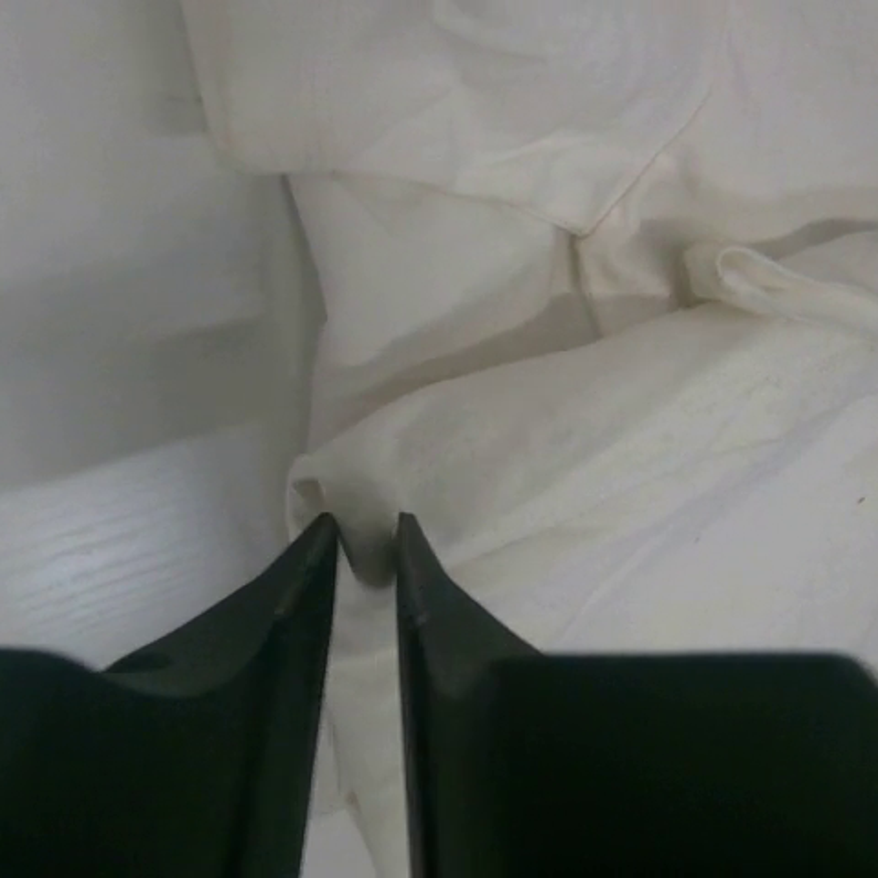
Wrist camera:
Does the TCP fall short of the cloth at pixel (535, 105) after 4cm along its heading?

Yes.

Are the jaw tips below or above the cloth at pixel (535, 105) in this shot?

Below.

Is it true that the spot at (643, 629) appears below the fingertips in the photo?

Yes.

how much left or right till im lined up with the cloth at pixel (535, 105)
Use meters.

Right: 0.037m.

